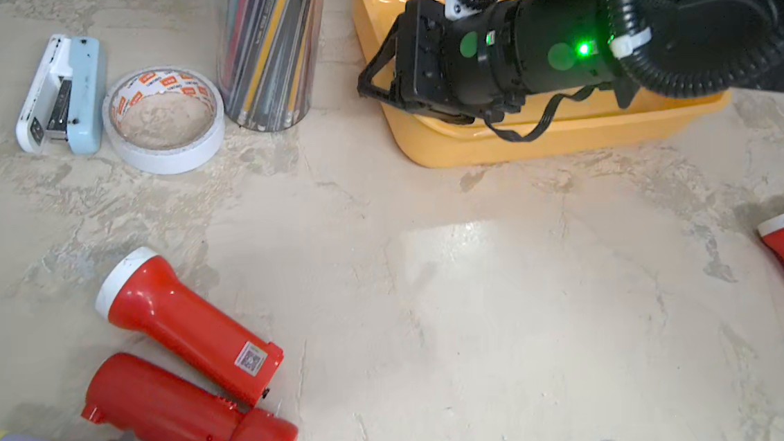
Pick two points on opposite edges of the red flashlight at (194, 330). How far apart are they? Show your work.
Real size ≈ 11.5 cm
Opposite edges: (110, 272), (269, 382)
Apparent size = √((269 - 110)² + (382 - 272)²) = 193 px
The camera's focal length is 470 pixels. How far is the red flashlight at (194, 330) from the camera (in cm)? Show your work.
Depth = focal length × real size / apparent size = 470 × 11.5 / 193 = 28.0 cm
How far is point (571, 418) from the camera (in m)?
0.337
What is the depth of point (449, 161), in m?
0.403
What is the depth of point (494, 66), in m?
0.285
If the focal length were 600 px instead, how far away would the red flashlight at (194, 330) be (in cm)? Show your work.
Depth = focal length × real size / apparent size = 600 × 11.5 / 193 = 35.8 cm
